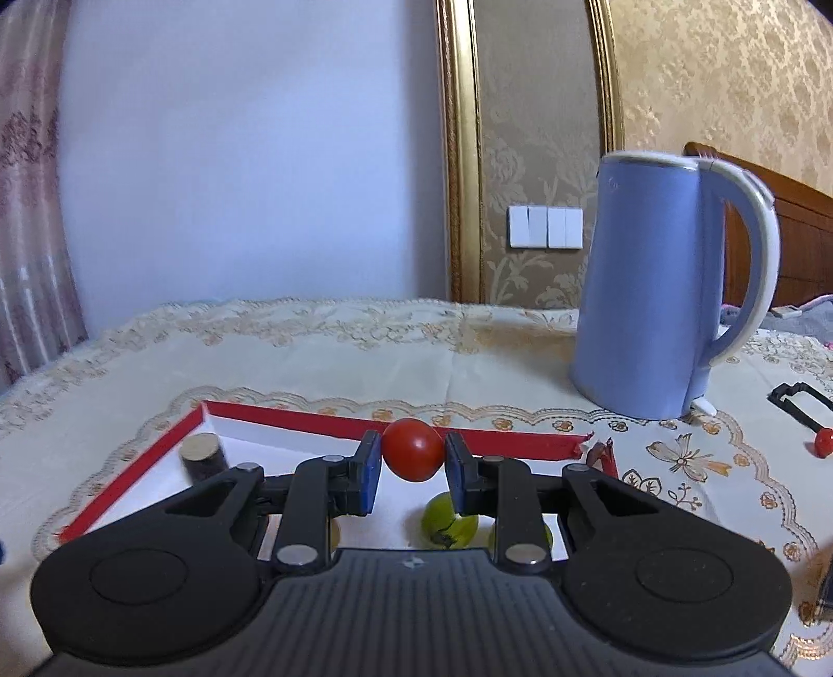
<question>Any idea how wide the red tomato is?</question>
<answer>approx. 1.0 inches</answer>
